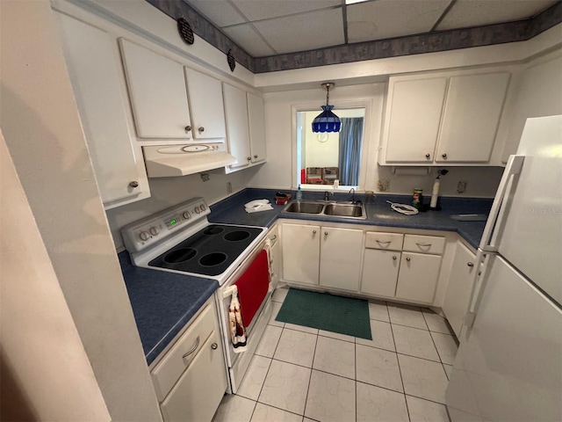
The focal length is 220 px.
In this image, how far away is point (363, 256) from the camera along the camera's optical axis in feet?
6.75

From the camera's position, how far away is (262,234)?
1.77 meters

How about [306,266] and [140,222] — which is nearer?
[140,222]

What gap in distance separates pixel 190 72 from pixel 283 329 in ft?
6.69

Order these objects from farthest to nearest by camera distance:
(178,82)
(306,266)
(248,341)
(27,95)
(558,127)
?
(306,266), (248,341), (178,82), (558,127), (27,95)

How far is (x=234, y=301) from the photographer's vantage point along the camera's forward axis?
4.17 ft

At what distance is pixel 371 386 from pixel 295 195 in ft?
6.03

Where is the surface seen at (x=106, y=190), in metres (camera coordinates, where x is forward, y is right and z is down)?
(0.93, -0.73, -0.09)

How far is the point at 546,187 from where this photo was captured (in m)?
0.75

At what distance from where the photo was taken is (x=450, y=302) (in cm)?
182

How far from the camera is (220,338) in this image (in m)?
1.25

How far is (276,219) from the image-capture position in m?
2.14

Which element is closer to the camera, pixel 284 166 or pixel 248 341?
pixel 248 341

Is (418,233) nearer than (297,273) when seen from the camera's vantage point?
Yes

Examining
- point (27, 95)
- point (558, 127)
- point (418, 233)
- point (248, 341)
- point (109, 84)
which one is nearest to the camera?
point (27, 95)

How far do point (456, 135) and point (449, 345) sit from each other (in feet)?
5.53

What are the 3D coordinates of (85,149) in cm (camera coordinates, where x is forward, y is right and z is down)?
(43, -37, -12)

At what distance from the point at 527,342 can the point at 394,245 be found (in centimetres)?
118

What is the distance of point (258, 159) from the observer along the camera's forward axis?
7.73ft

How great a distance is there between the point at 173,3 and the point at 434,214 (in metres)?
2.43

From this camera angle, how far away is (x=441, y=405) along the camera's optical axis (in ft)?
4.50

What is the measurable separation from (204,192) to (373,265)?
5.55 feet

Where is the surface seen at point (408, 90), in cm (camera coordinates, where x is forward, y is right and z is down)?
(184, 106, -99)
